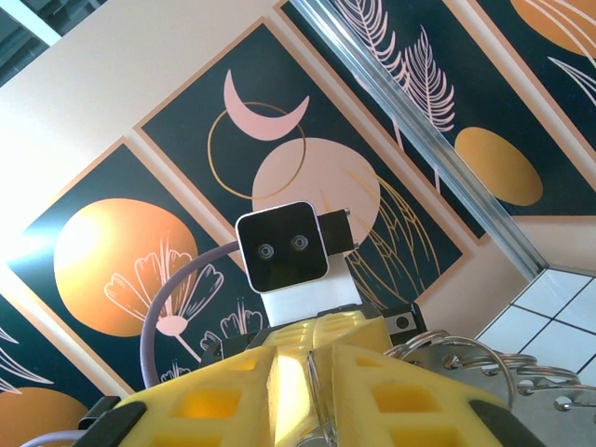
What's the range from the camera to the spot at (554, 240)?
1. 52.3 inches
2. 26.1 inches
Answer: 2.
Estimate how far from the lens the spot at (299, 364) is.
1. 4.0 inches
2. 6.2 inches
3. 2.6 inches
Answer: 1.
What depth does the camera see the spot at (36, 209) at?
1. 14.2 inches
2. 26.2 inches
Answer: 2.
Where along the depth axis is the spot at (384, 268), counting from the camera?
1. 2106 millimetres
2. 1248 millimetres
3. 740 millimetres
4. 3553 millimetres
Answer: 3.
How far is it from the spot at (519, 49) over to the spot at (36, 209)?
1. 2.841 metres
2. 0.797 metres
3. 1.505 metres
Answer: 2.
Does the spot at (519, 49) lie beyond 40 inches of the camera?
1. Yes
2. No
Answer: 2.
